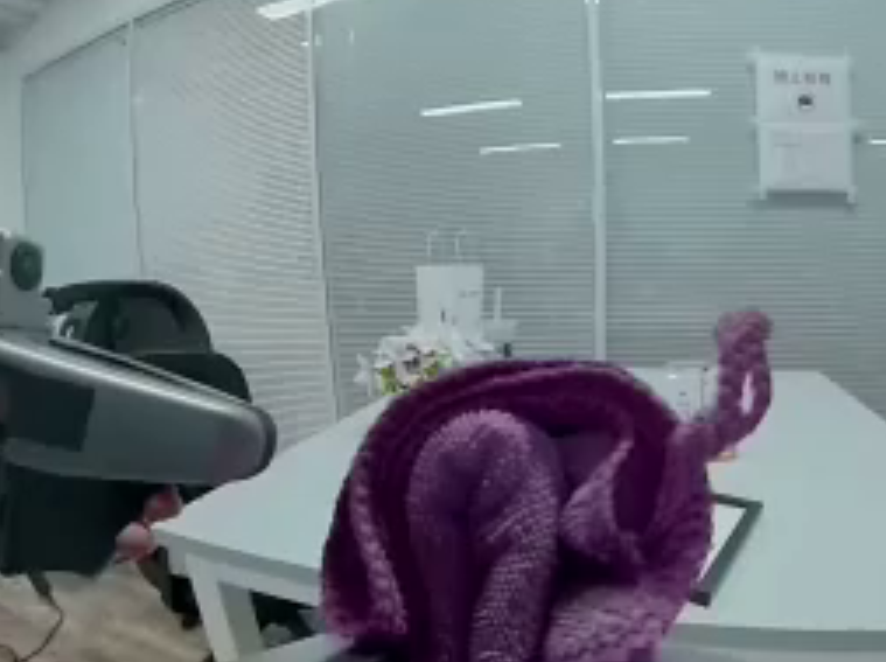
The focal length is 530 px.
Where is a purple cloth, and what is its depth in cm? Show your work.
Location: (523, 516)
Endpoints: (345, 492), (669, 624)
Size in pixels = √((669 - 345)² + (624 - 492)²) = 350 px
Real size ≈ 6.3 cm
Depth = focal length · real size / size in pixels = 530 · 6.3 / 350 = 9.5 cm
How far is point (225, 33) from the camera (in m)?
1.897
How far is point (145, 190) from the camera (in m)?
2.187
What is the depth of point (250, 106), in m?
1.937
